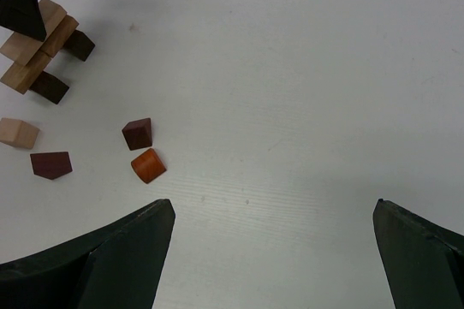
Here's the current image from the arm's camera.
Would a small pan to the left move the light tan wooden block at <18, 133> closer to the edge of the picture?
No
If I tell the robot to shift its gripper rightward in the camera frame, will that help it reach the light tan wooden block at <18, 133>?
No
